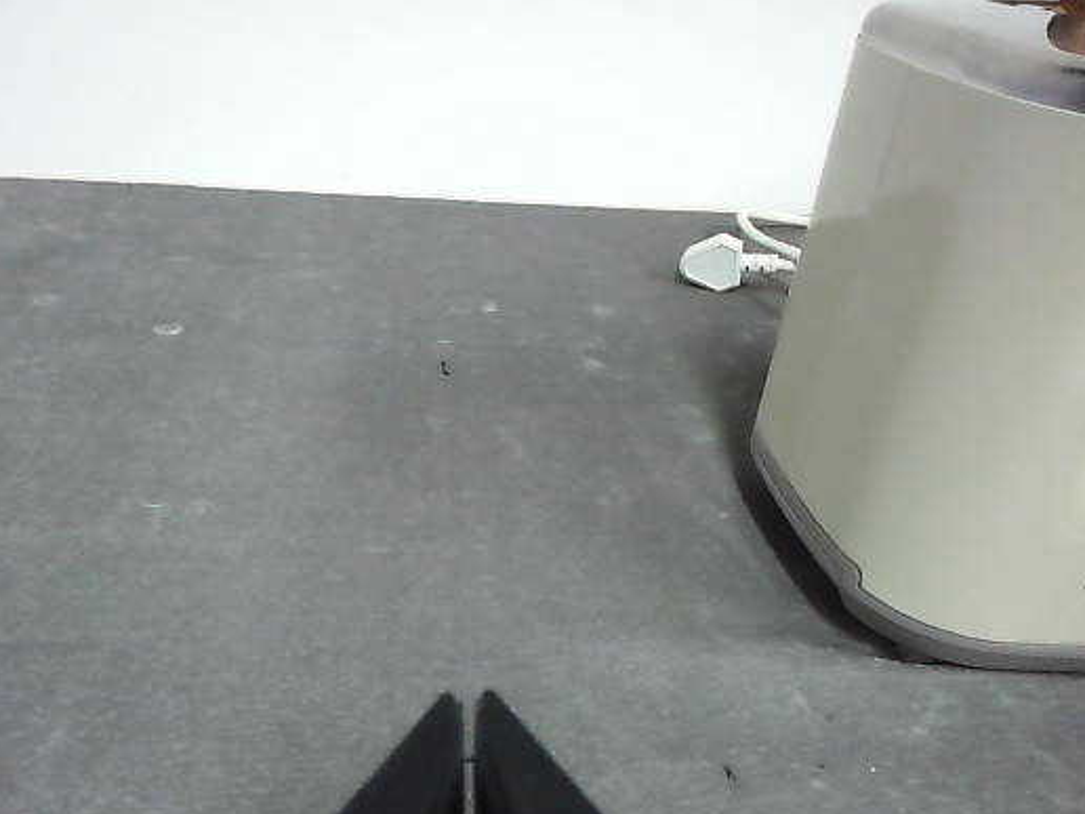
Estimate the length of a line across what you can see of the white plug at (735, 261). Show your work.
True size ≈ 3.1 cm
Opposite edges: (727, 233), (741, 282)
Size in the image = √((741 - 727)² + (282 - 233)²) = 51 px
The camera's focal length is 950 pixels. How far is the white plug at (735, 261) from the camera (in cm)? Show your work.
Depth = focal length · true size / size in the image = 950 · 3.1 / 51 = 57.7 cm
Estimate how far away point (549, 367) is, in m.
0.486
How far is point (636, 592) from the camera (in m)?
0.337
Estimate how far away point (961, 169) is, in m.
0.251
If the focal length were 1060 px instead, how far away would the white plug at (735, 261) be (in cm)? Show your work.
Depth = focal length · true size / size in the image = 1060 · 3.1 / 51 = 64.4 cm
